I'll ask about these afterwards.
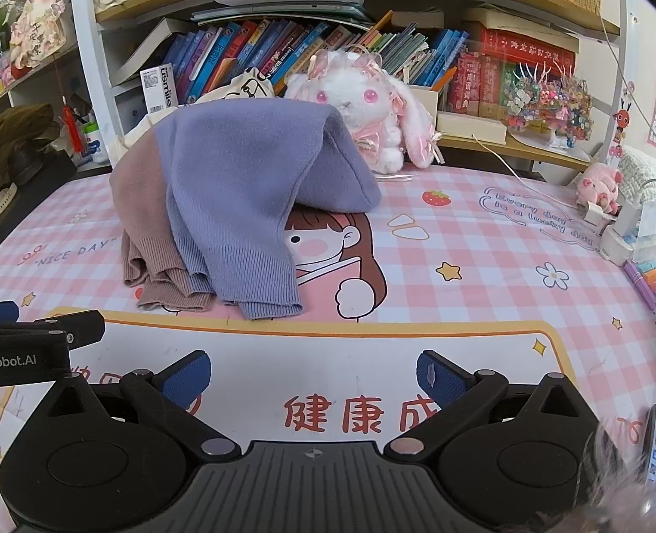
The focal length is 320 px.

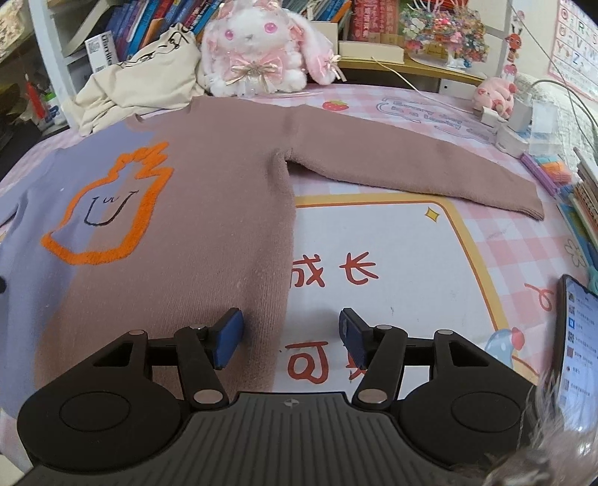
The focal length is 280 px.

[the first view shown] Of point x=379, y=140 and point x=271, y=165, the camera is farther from point x=379, y=140.
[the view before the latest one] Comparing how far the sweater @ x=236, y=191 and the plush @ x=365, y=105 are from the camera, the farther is the plush.
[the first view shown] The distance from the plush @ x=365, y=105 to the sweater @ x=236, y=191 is 20.1 cm.
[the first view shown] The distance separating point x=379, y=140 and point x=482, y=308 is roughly 25.6 cm.
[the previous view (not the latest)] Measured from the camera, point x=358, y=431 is 18.0 cm away.
